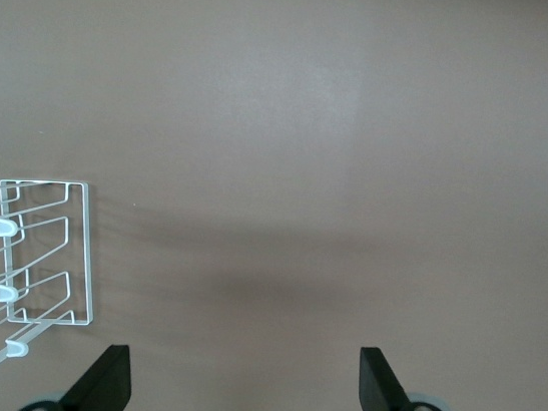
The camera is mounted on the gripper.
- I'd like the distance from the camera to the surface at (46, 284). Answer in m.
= 0.612
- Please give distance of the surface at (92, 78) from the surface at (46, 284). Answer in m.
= 0.329
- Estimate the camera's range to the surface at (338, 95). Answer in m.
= 0.560
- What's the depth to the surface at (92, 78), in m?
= 0.567
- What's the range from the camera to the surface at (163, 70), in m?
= 0.562
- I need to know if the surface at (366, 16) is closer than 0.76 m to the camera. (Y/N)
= Y
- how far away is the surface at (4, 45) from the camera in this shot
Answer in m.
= 0.564
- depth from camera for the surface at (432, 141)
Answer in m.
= 0.566
